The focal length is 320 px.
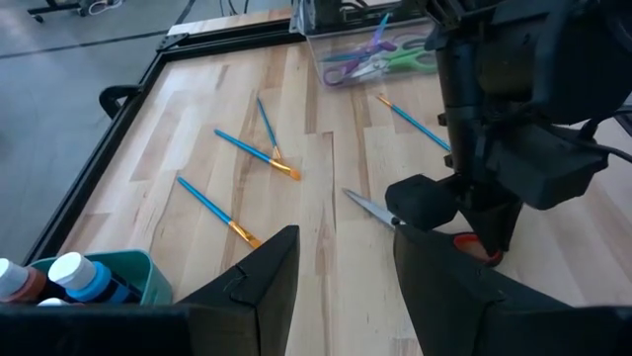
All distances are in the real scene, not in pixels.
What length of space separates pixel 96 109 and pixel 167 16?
144.5 centimetres

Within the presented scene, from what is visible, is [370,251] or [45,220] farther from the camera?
[45,220]

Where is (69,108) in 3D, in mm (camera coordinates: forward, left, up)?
(2372, 1867, 545)

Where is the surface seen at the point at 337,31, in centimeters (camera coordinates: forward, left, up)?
(47.5, -2.8, 22.3)

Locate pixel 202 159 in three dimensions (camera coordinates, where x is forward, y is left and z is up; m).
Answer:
(0.478, 0.173, 0.032)

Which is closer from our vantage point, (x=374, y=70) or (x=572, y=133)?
(x=572, y=133)

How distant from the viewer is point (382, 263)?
335 millimetres

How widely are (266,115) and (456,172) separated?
33.1 cm

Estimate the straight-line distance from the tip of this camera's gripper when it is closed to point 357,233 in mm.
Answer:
257

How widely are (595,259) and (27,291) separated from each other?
0.528 metres

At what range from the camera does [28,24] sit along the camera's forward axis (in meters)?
3.620

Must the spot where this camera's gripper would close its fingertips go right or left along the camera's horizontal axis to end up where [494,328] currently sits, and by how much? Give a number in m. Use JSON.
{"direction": "right", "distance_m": 0.021}

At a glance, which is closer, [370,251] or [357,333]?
[357,333]

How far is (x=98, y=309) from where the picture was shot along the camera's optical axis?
3.5 centimetres

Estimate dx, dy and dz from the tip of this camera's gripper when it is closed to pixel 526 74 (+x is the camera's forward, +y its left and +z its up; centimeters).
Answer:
(7.6, -11.2, 8.1)

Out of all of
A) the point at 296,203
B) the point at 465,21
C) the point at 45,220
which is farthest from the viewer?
the point at 45,220

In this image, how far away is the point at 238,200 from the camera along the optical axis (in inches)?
16.48

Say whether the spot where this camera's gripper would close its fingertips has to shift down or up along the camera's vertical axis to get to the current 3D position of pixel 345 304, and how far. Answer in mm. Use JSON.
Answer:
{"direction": "down", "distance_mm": 102}

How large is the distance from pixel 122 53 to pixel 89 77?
369 mm

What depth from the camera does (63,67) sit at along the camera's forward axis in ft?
9.210

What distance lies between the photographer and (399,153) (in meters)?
0.426

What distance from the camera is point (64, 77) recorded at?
2.696 m

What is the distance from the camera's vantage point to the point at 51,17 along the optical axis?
3.663 metres

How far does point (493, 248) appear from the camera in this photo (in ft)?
1.012

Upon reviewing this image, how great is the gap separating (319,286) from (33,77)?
363.0 centimetres

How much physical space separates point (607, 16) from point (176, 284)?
414 millimetres

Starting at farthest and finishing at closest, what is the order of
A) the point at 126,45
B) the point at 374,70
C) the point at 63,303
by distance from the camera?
the point at 126,45
the point at 374,70
the point at 63,303
